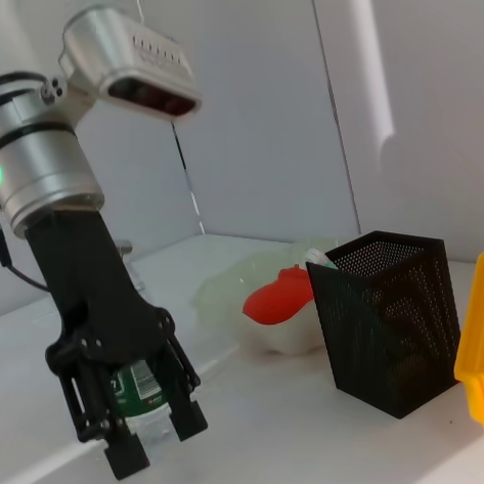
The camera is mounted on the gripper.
Where in the image do you see the black pen holder, and how far from the camera (in cm)? If something is missing from the image, reply 'NOT_FOUND'.

[393, 320], 42 centimeters

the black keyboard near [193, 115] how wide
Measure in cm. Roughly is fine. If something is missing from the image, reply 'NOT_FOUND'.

NOT_FOUND

